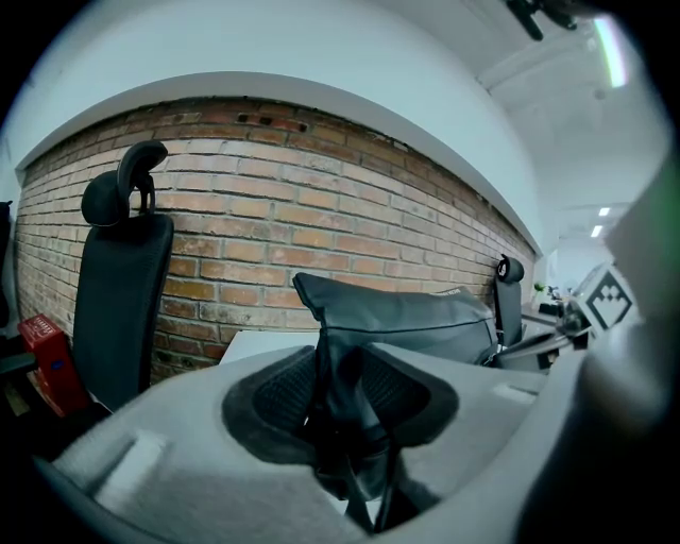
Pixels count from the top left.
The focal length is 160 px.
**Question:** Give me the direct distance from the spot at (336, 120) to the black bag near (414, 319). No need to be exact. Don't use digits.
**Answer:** six hundred twenty-two millimetres

